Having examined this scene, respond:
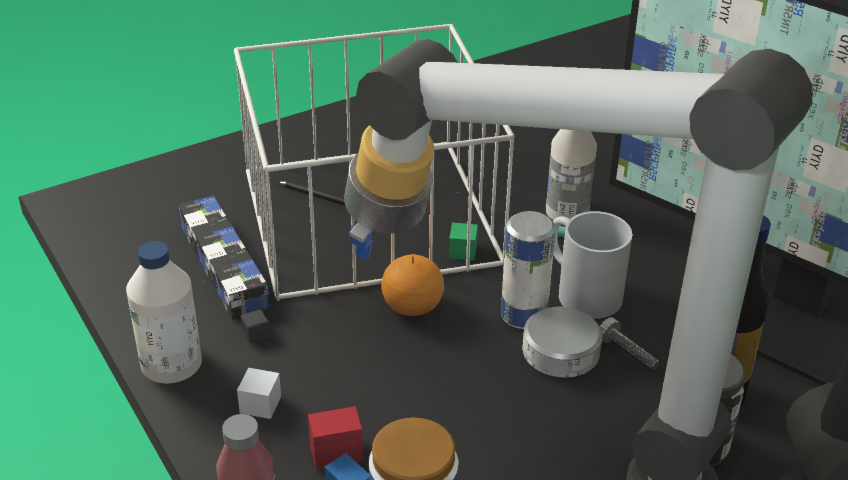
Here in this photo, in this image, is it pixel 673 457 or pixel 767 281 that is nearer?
pixel 673 457

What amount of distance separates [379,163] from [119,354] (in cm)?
41.6

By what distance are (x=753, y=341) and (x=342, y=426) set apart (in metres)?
0.419

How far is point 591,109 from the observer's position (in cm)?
95.3

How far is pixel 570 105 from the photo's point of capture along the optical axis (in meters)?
0.963

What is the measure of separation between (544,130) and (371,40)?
191.1 centimetres

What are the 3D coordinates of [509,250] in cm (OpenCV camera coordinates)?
(9.3, 1.1, 131.3)

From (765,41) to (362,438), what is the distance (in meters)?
0.572

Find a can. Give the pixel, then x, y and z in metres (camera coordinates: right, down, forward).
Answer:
[562, 342], at (0.149, 0.110, 1.305)

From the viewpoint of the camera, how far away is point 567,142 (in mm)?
1464

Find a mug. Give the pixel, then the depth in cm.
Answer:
(590, 269), 134.5 cm

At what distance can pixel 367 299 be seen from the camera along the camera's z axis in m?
1.411

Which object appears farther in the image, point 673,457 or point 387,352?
point 387,352

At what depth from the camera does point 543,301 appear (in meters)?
1.350

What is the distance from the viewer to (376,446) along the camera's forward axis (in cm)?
104.9

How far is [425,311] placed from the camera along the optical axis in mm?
1366

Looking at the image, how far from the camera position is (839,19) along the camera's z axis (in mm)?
1174

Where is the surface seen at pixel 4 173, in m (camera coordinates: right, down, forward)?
(-1.034, -0.164, 2.989)

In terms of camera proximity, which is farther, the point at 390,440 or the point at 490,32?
the point at 490,32
